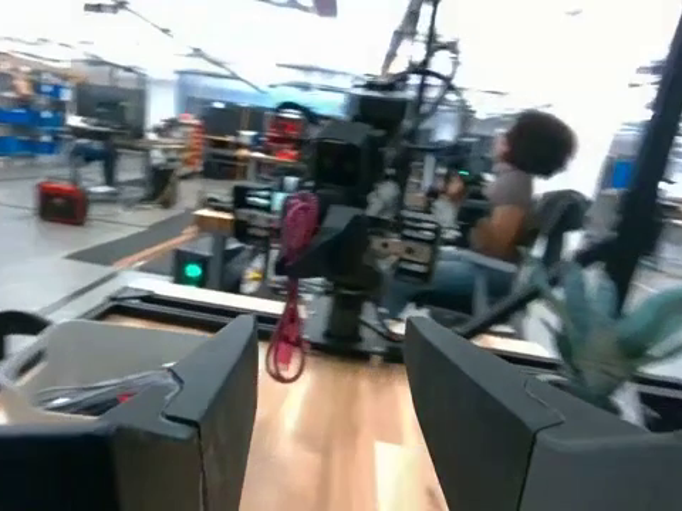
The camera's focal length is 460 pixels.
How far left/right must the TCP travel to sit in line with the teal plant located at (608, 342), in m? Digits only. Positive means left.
-0.283
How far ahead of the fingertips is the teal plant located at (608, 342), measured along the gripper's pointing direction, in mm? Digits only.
288
